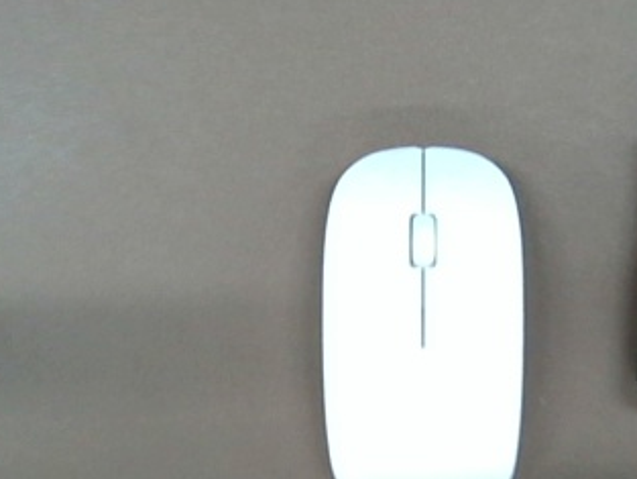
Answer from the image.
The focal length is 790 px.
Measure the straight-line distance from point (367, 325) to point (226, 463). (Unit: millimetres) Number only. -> 71
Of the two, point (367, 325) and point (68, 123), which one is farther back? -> point (68, 123)
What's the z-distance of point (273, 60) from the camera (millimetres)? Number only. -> 247
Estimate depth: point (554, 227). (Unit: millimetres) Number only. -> 236
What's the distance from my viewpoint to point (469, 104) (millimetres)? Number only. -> 238
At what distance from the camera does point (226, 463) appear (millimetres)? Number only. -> 253
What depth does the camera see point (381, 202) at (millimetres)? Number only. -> 225
